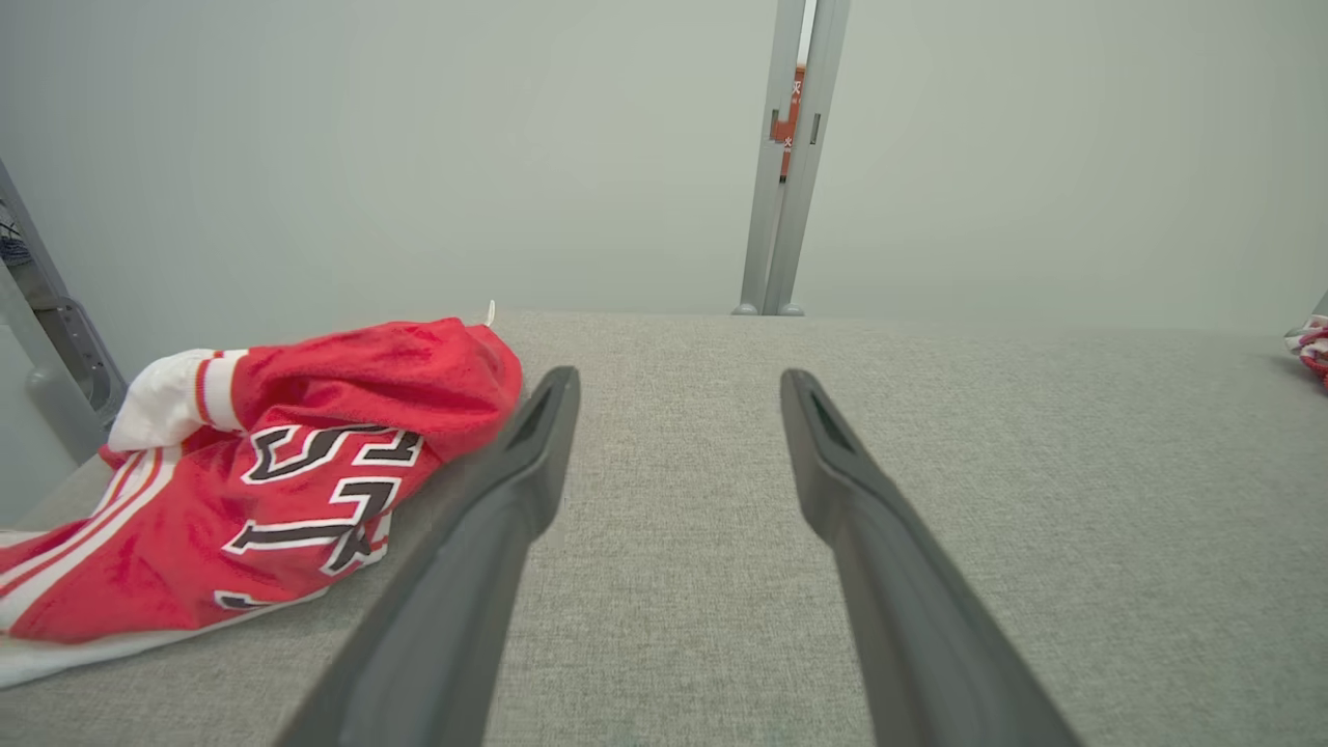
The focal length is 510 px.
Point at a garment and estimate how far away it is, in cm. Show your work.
Location: (274, 444)
Edge pixels: (206, 350), (284, 604)
Size in pixels = sqrt((284 - 206)^2 + (604 - 350)^2) = 266 px
Actual size ≈ 9.9 cm
Depth = focal length * actual size / size in pixels = 510 * 9.9 / 266 = 19.0 cm
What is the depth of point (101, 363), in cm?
72.2
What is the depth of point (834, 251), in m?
0.714
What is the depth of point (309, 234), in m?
0.661
